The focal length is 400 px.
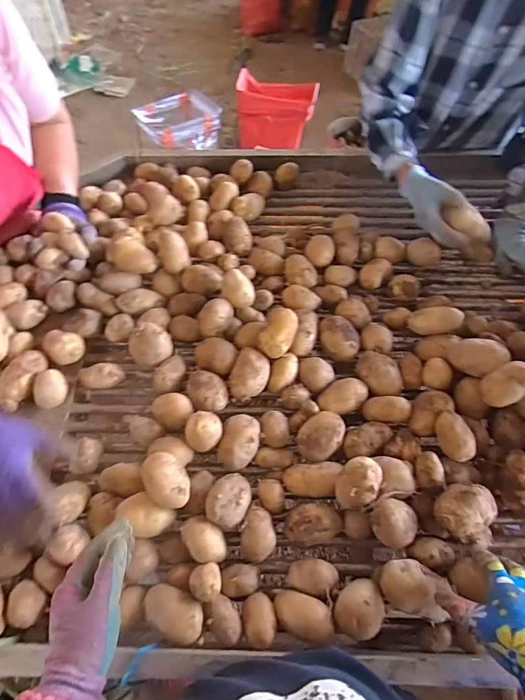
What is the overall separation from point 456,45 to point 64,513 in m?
1.058

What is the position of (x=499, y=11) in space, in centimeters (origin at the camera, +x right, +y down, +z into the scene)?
(42.0, -60.1, 71.1)

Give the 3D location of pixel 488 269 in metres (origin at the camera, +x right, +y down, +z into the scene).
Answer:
(0.475, -0.168, 0.841)

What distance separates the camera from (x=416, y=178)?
30.73 inches

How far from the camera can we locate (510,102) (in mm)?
854

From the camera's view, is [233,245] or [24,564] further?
[233,245]

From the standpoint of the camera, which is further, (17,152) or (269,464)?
(17,152)

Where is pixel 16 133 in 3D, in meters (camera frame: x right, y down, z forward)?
(-0.417, -0.367, 0.679)

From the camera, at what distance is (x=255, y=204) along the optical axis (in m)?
0.890

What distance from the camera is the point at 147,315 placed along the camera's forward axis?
727mm

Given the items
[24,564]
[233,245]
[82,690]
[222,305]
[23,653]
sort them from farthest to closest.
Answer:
[233,245] > [222,305] > [24,564] > [23,653] > [82,690]

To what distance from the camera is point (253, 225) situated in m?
0.894

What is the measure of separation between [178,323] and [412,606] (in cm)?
55.4

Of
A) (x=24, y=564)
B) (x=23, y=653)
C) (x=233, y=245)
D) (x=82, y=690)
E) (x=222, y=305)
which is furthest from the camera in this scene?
(x=233, y=245)

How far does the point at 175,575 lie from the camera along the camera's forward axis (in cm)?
52.8

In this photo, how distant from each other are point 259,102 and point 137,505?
5.356ft

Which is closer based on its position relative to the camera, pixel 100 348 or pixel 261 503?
pixel 261 503

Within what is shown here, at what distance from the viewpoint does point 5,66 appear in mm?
609

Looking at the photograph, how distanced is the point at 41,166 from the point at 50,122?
0.082 m

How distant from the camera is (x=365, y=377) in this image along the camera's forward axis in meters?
0.671

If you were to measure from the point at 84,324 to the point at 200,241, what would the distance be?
0.277 metres

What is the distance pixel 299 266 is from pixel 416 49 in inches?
18.95

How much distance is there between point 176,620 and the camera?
48.7 cm
